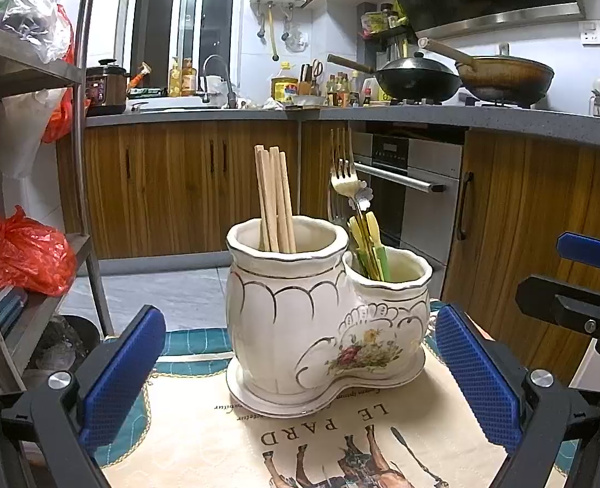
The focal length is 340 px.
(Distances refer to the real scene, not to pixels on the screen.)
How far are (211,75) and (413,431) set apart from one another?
7.143ft

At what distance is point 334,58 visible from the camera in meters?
1.077

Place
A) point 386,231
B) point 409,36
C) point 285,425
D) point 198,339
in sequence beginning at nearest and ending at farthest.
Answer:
1. point 285,425
2. point 198,339
3. point 386,231
4. point 409,36

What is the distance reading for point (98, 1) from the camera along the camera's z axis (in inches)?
52.14

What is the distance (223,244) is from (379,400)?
4.885ft

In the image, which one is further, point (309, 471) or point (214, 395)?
point (214, 395)

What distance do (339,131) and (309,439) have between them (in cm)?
115.3

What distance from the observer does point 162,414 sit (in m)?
0.245

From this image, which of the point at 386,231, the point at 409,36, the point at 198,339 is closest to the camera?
the point at 198,339

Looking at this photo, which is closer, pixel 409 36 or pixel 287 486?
pixel 287 486

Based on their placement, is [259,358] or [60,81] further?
[60,81]

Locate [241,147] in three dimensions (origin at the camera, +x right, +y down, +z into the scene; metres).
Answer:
(-0.281, -0.460, 1.549)

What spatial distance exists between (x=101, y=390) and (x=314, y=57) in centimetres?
225.1

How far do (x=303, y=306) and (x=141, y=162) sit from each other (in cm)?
146.4

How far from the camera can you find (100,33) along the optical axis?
4.636 feet

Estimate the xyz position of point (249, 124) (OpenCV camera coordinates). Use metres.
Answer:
(-0.243, -0.566, 1.523)

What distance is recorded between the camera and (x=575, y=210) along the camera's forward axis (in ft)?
1.376

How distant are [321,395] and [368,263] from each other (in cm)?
12.2

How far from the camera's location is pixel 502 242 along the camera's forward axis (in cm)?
59.0

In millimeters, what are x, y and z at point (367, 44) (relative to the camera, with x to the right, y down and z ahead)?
(413, -1187, 1735)

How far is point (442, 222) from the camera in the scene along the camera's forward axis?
0.761 metres

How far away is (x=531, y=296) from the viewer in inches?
4.69

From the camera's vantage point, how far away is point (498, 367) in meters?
0.075
